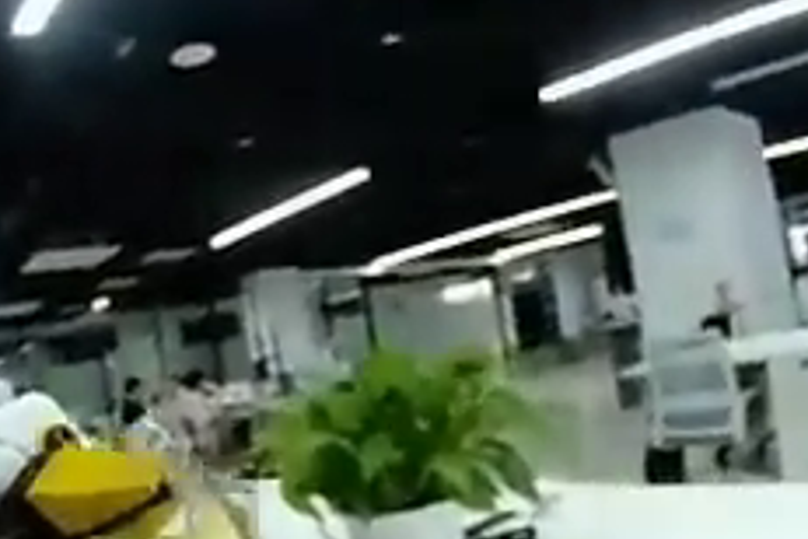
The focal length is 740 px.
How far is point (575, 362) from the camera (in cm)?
540.6
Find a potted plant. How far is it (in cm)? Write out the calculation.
Location: (407, 446)
Opposite edges: (352, 516), (501, 378)
Apparent size = √((501 - 352)² + (516 - 378)²) = 203 px
Physical size ≈ 25.0 cm
Distance = focal length · physical size / apparent size = 740 · 25.0 / 203 = 91.1 cm
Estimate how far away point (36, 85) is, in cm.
327.1
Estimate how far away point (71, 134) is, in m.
3.91
